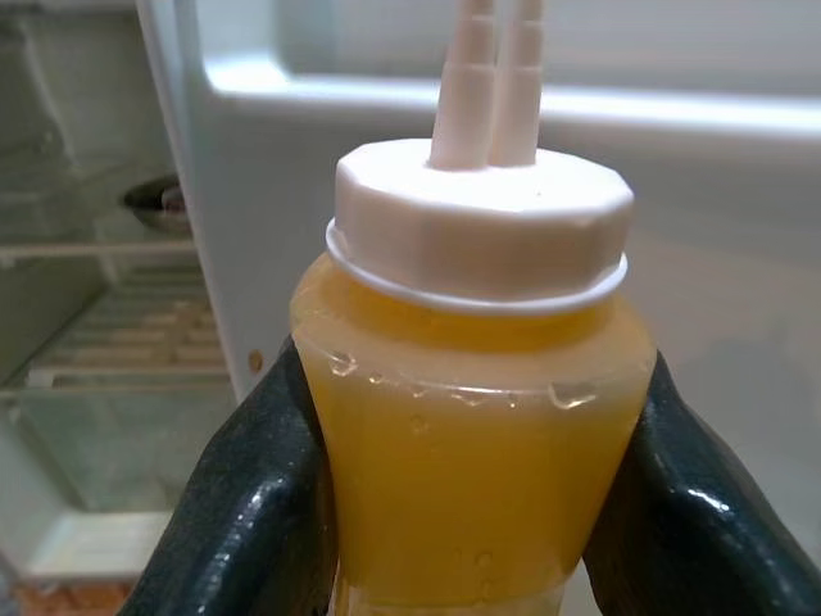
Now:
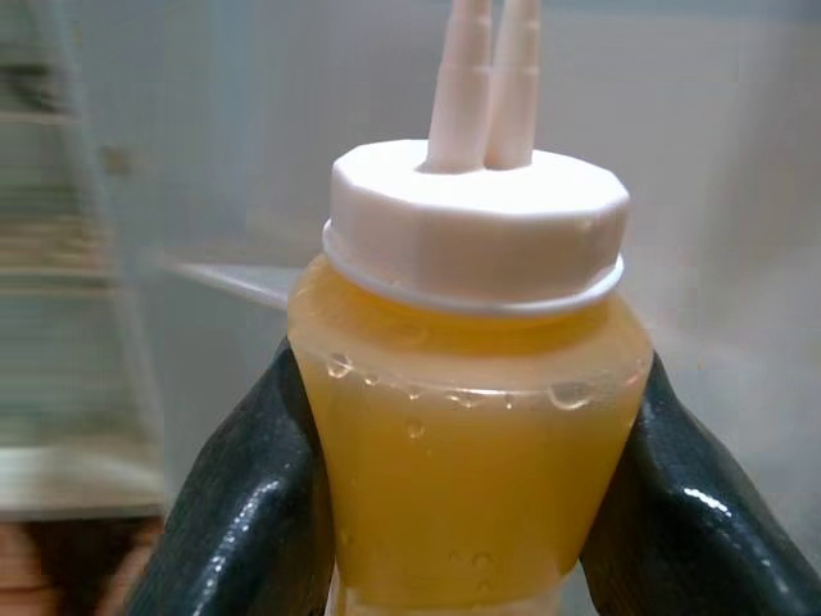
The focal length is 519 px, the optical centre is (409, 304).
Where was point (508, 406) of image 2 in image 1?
moved
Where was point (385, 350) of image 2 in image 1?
moved
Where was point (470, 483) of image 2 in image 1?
moved
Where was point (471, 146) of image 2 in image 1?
moved
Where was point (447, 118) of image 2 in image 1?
moved
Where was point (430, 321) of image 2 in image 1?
moved
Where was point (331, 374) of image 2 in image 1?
moved
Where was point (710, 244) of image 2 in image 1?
out of view
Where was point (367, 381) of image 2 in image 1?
moved
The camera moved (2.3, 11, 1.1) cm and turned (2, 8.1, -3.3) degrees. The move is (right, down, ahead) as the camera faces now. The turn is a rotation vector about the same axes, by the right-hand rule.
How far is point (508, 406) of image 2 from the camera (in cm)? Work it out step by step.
In image 1: it moved, so can't triangulate
Depth ≈ 5.4 cm
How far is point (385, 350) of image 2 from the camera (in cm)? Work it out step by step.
In image 1: it moved, so can't triangulate
Depth ≈ 5.8 cm
